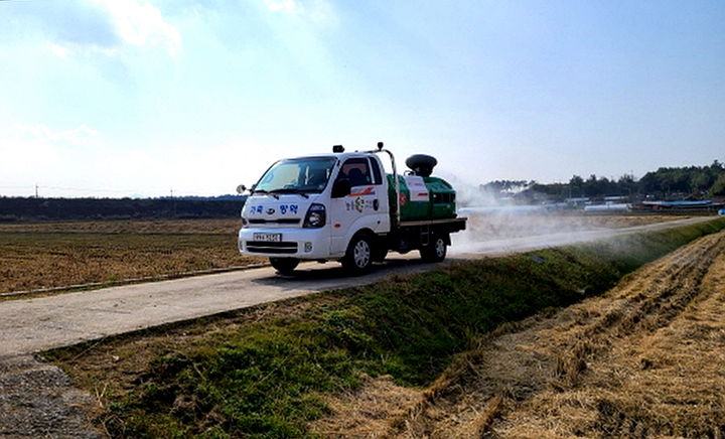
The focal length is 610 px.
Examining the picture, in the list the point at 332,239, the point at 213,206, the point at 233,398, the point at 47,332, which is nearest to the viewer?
the point at 233,398

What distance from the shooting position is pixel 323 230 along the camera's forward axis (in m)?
11.1

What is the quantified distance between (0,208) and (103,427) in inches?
2782

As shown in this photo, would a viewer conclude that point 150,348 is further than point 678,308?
No

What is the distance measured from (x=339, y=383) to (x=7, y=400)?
10.5ft

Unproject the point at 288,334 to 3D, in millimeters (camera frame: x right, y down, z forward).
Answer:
(-894, 1393, 7391)

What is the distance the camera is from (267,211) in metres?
11.5

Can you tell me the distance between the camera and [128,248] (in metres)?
26.9

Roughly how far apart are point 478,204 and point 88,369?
25.9 m

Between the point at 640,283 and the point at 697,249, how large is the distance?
14.5 meters

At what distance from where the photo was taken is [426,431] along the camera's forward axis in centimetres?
580

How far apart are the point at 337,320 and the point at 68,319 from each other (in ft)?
11.1

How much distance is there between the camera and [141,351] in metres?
6.14

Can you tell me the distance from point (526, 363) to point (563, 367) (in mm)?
552

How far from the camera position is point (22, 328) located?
7047mm

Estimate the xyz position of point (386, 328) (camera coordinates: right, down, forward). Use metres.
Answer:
(0.34, 1.57, 8.77)

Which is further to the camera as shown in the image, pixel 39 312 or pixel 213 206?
pixel 213 206

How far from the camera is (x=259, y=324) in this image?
7488mm

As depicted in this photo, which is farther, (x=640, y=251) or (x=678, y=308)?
(x=640, y=251)

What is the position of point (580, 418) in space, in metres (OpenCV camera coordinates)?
(2.16, 1.97, 6.07)

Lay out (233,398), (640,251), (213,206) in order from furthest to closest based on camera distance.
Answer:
(213,206), (640,251), (233,398)

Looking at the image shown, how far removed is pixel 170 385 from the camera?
5645 mm

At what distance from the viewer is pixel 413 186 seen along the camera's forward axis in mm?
14289
